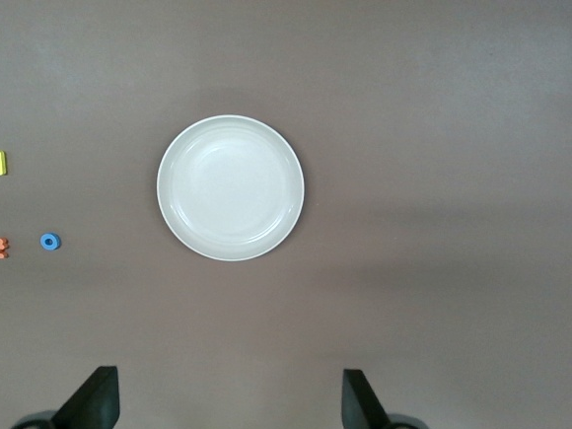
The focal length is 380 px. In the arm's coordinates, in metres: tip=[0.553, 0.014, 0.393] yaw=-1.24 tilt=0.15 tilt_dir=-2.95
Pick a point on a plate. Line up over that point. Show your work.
Plate: at (231, 182)
Where the gripper would land: (254, 208)
Error right in the picture ≈ -0.032 m
Error up in the picture ≈ 0.037 m
Picture right, in the arm's axes = (cos(yaw), sin(yaw)) = (cos(-1.24), sin(-1.24)) = (0.325, -0.946)
Picture up, in the arm's axes = (-sin(yaw), cos(yaw)) = (0.946, 0.325)
Move = error right * picture right + error up * picture up = -0.032 * (0.325, -0.946) + 0.037 * (0.946, 0.325) = (0.025, 0.042) m
Target = tip + move = (0.553, 0.014) + (0.025, 0.042) = (0.578, 0.056) m
Length of the move = sqrt(0.025^2 + 0.042^2) = 0.049 m
Already lined up (within 0.02 m)? 0.049 >= 0.02, so no
